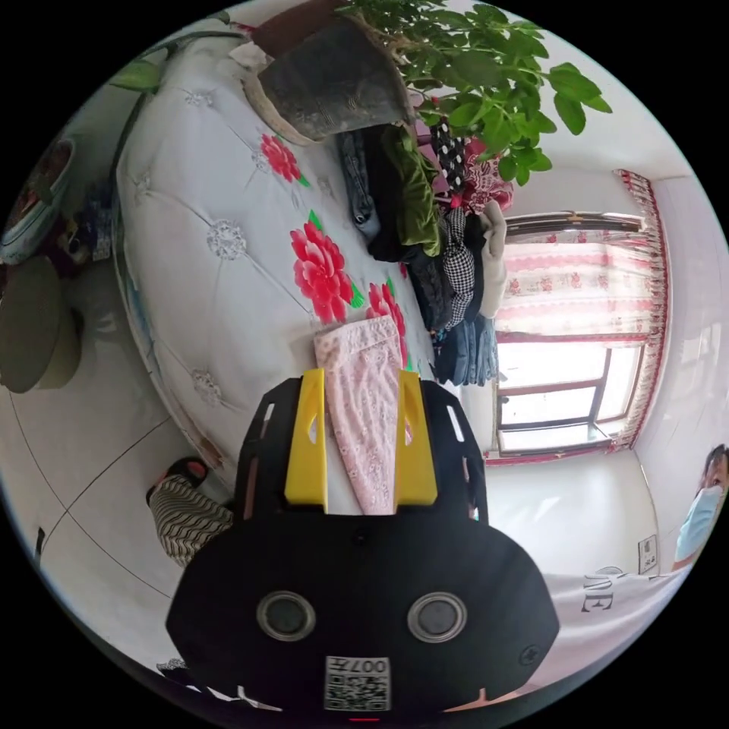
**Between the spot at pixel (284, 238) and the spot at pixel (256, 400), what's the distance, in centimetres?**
15.3

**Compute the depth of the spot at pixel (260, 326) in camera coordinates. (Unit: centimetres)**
15.4

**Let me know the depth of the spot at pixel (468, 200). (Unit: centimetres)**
67.9

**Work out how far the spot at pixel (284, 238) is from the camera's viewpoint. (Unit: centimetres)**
17.6

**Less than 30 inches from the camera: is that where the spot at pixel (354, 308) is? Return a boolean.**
True

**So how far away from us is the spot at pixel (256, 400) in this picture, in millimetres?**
154

